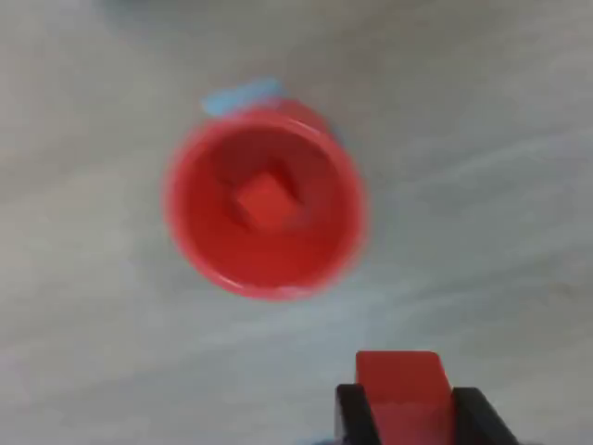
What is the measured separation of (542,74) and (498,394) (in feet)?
0.712

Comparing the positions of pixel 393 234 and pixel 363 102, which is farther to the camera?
pixel 393 234

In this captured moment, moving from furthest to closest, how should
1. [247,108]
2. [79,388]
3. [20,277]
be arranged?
[79,388], [20,277], [247,108]

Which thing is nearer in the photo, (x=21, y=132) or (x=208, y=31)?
(x=208, y=31)

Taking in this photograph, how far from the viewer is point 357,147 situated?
0.327 meters

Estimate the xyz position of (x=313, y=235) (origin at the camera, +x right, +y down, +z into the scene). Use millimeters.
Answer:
(10, 6, 312)

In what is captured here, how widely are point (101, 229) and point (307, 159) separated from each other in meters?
0.137

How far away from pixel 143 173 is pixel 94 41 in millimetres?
77

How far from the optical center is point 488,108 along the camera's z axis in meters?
0.315

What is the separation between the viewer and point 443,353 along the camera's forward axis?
384 mm

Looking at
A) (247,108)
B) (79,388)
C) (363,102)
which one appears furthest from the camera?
(79,388)

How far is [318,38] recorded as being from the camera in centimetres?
30.3

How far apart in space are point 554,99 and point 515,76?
26mm

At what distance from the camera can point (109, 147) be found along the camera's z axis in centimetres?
33.3

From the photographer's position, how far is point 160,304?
37.7 centimetres

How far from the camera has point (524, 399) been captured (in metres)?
0.396

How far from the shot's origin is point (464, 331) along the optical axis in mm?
376

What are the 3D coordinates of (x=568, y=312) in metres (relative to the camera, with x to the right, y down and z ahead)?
(0.175, 0.057, 0.367)

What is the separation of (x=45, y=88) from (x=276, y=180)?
0.464 feet

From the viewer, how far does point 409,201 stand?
34.0 centimetres

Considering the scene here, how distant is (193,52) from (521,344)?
27.7 centimetres

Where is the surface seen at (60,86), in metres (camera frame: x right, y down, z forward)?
(-0.131, -0.077, 0.319)

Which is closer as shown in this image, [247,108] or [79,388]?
[247,108]
